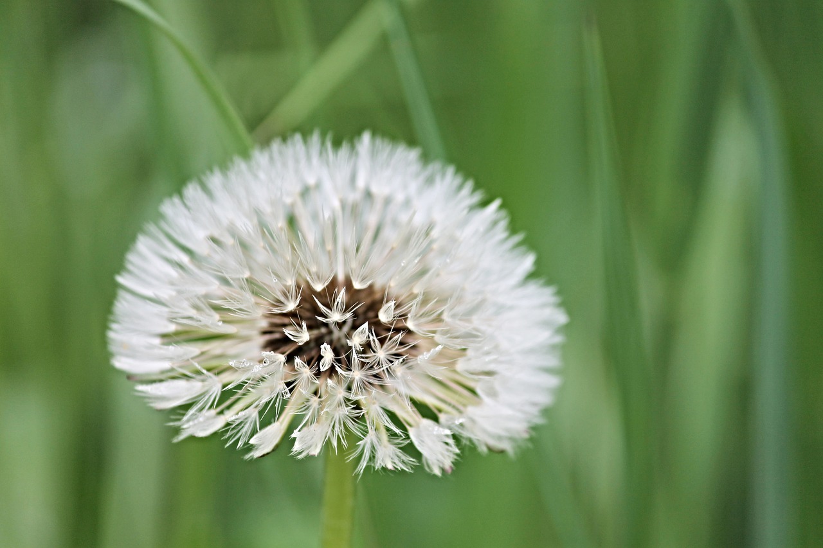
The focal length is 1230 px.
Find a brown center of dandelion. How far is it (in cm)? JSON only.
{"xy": [341, 331], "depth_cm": 12.5}
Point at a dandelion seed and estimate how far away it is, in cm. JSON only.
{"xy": [339, 308], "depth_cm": 12.3}
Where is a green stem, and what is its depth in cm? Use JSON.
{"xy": [338, 500], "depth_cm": 11.6}
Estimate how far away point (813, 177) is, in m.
0.17
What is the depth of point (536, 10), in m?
0.15
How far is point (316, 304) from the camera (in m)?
0.13
